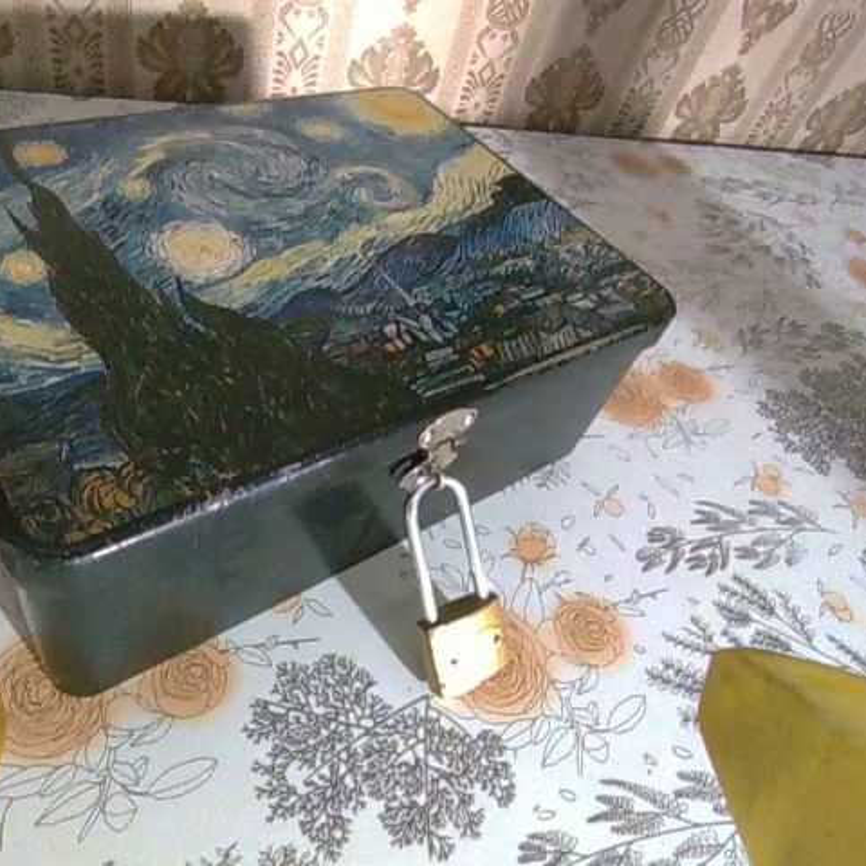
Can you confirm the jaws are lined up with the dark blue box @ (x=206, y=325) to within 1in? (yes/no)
no
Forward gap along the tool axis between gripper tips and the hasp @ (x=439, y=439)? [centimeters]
11.8cm from the fingertips.
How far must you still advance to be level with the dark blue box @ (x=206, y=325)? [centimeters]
Approx. 12.9cm.
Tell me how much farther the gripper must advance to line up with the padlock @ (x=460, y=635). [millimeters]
The padlock @ (x=460, y=635) is 106mm ahead.
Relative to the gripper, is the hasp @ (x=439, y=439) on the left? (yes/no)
no
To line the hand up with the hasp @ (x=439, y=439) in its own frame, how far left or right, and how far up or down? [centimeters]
You'd move 2.8cm to the right and 2.1cm down.
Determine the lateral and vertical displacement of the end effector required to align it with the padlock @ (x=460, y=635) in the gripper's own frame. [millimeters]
You'd move 38mm to the right and 86mm down.
